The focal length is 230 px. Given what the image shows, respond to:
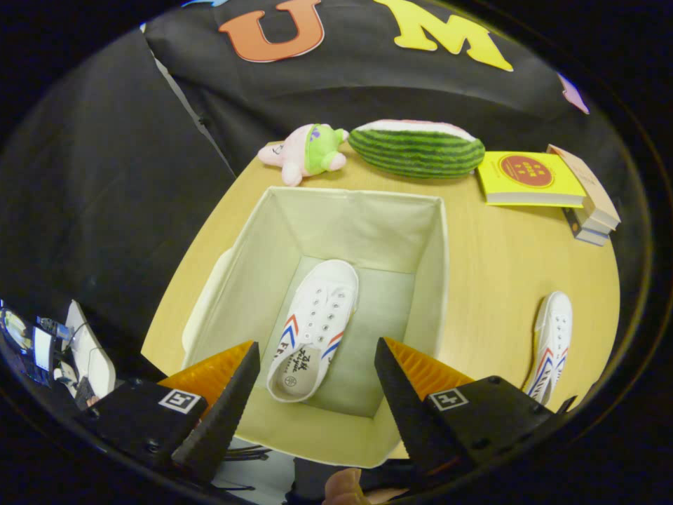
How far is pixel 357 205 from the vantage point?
220 millimetres

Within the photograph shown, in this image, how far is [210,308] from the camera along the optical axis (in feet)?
0.578

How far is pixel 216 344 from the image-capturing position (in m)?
0.181

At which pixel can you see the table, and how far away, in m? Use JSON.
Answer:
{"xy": [492, 266], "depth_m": 0.313}

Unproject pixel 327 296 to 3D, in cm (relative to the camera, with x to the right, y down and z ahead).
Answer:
(-1.2, 6.8, 30.3)

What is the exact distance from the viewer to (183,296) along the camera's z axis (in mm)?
380

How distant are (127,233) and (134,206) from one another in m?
0.117

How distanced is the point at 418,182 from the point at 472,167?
134 mm

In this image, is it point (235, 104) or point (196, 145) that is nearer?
point (235, 104)

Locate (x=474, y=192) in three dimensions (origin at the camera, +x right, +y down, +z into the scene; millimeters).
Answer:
(310, -152, 418)

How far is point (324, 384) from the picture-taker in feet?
0.825

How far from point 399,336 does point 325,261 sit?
0.161m

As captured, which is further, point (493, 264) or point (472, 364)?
point (493, 264)

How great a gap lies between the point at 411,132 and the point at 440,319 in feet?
1.239

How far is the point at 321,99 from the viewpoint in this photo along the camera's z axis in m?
0.519

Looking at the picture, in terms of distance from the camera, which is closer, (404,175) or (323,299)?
(323,299)

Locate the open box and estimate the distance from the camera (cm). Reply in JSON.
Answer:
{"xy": [366, 224], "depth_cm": 24.6}

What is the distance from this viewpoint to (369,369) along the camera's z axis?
0.257 m

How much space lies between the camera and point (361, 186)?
475 millimetres
